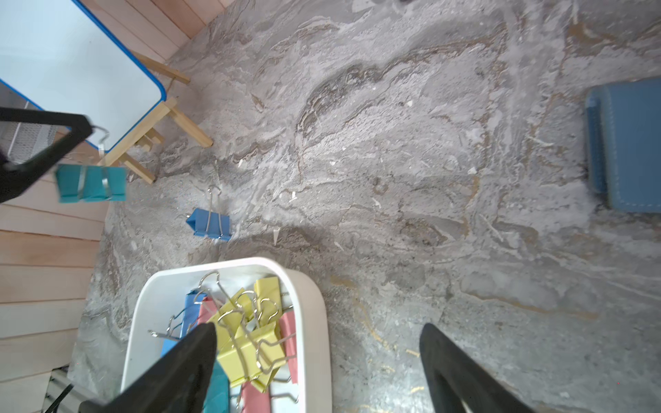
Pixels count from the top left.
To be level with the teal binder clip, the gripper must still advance 141 millimeters.
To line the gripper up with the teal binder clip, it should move 218 millimeters left and 5 millimeters up.
